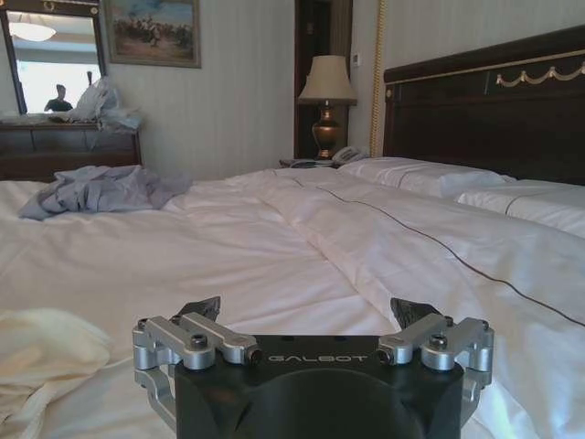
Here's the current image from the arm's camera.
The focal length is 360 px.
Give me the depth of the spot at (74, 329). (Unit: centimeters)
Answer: 41.3
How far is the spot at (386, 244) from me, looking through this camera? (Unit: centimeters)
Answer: 68.7
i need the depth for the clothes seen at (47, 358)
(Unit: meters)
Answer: 0.380
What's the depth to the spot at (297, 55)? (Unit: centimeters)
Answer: 361.0
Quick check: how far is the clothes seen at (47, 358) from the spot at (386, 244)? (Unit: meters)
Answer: 0.551
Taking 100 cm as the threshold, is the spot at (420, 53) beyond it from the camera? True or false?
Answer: true
